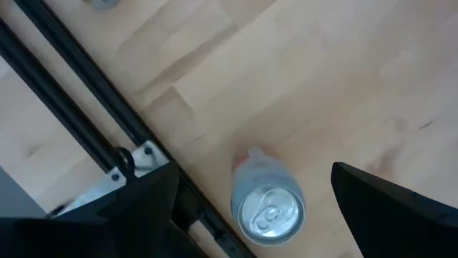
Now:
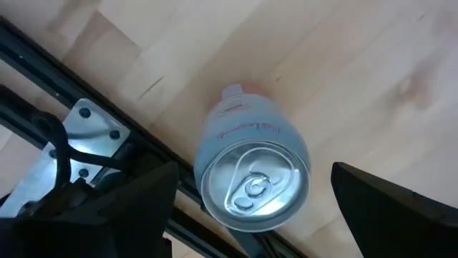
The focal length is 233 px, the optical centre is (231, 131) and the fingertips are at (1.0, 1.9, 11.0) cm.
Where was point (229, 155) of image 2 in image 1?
[257, 192]
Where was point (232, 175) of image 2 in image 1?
[258, 205]
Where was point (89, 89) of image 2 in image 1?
[154, 136]
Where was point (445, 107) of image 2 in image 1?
[407, 184]
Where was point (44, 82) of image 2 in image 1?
[126, 126]
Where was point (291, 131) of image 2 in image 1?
[295, 184]
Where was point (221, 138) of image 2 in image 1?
[253, 181]
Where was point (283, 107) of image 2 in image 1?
[287, 169]
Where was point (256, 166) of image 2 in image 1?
[273, 201]
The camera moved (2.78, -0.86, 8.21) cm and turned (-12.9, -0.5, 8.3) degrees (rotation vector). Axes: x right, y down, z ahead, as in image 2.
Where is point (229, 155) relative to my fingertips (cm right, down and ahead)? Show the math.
In image 1: (257, 192)
Lens distortion: small
With the camera's turn undone = (257, 192) rotated by (12.9, 0.5, -8.3) degrees = (263, 134)
Parallax in x = 263 - 229 = 34 px
Pixels from centre = 263 - 231 = 32 px
Depth = (focal length · move right - pixels from centre · move ahead) / parallax = (233 · 2.78 - 32 · 8.21) / 34 = (647.74 - 262.72) / 34 = 385.02 / 34 = 11.3 cm
Right of the camera = (x - centre x) · depth / focal length = (229 - 231) · 11.3 / 233 = -0.1 cm
Down from the camera = (y - centre y) · depth / focal length = (155 - 131) · 11.3 / 233 = 1.2 cm
Offset = (right, down, depth) - fingertips = (-0.1, 1.2, 11.3) - (1.0, 1.9, 11.0) = (-1.1, -0.7, 0.3) cm
Between the fingers? maybe
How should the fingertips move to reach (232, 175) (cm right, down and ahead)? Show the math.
In image 1: (258, 205)
Lens distortion: small
With the camera's turn undone = (258, 205) rotated by (12.9, 0.5, -8.3) degrees = (265, 146)
Parallax in x = 265 - 232 = 33 px
Pixels from centre = 265 - 231 = 34 px
Depth = (focal length · move right - pixels from centre · move ahead) / parallax = (233 · 2.78 - 34 · 8.21) / 33 = (647.74 - 279.14) / 33 = 368.6 / 33 = 11.2 cm
Right of the camera = (x - centre x) · depth / focal length = (232 - 231) · 11.2 / 233 = 0.0 cm
Down from the camera = (y - centre y) · depth / focal length = (175 - 131) · 11.2 / 233 = 2.1 cm
Offset = (right, down, depth) - fingertips = (0.0, 2.1, 11.2) - (1.0, 1.9, 11.0) = (-1.0, 0.2, 0.2) cm
Between the fingers? yes
